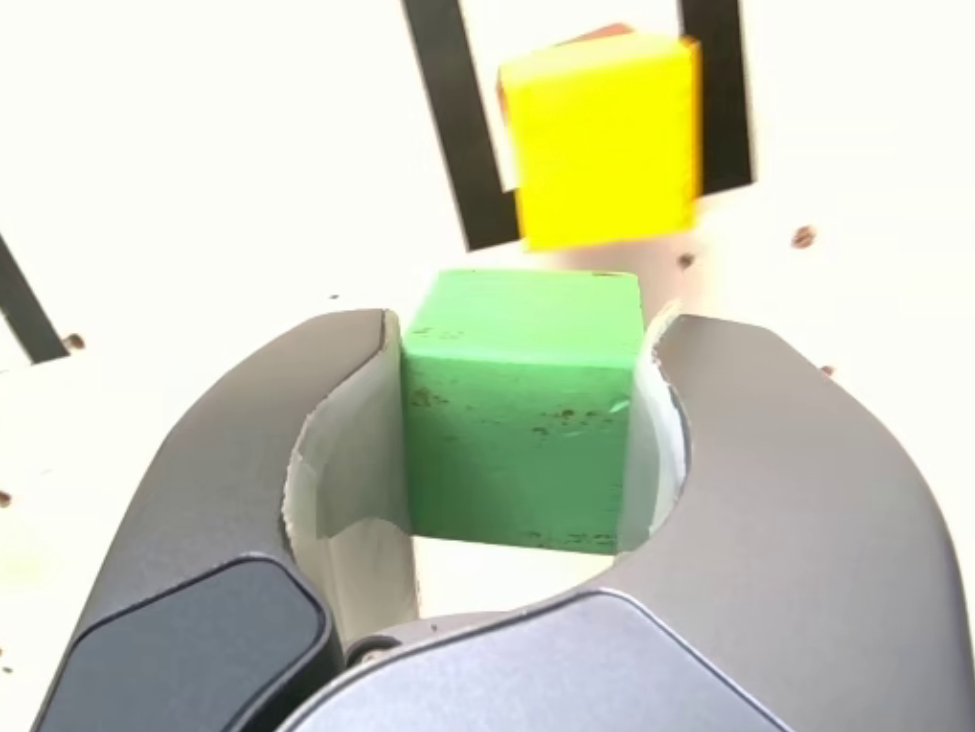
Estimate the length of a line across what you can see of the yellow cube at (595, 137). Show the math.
True span ≈ 4.2 cm
Edges: (509, 148), (699, 124)
Span in the image = √((699 − 509)² + (148 − 124)²) = 192 px
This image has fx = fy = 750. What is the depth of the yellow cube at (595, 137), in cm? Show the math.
Depth = focal length × true span / span in the image = 750 × 4.2 / 192 = 16.4 cm
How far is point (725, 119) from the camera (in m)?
0.235
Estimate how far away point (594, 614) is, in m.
0.062
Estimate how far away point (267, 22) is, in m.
0.236
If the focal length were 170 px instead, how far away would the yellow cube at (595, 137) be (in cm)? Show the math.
Depth = focal length × true span / span in the image = 170 × 4.2 / 192 = 3.7 cm
